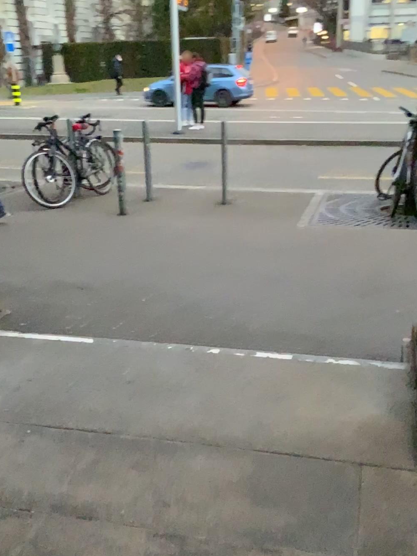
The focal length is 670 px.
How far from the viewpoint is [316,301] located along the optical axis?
4615mm

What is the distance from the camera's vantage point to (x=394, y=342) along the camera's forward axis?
388cm

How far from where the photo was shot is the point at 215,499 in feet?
7.26

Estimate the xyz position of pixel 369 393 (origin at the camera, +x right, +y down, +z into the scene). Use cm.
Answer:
(72, 51, 294)

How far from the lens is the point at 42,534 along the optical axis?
204cm

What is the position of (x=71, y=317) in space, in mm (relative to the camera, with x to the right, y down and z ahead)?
(-895, 259, 4336)

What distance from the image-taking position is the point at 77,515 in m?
2.13

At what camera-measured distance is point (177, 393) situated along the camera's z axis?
2994mm

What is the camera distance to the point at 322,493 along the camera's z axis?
2.23 m

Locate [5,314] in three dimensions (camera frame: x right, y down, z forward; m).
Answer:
(-1.32, 0.24, 4.32)

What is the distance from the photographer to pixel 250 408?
2835 millimetres

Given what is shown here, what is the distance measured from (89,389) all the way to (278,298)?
1.99 meters

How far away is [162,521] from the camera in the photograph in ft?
6.90

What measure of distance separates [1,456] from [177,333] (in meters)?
1.73
